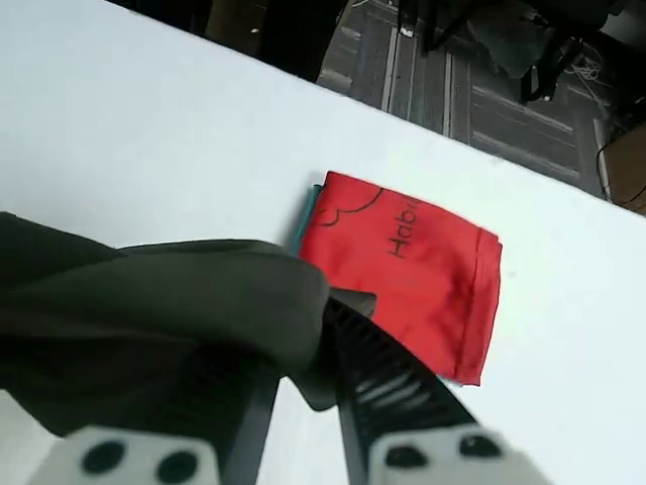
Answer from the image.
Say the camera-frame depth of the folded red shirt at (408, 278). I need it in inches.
About 14.5 inches.
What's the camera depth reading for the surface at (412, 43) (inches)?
I'd estimate 65.3 inches.
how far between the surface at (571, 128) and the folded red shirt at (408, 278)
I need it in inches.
Roughly 67.2 inches.
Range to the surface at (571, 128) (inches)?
It's about 69.5 inches away.
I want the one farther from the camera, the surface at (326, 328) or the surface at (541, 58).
The surface at (541, 58) is further away.
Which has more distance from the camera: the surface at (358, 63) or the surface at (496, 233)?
The surface at (358, 63) is more distant.
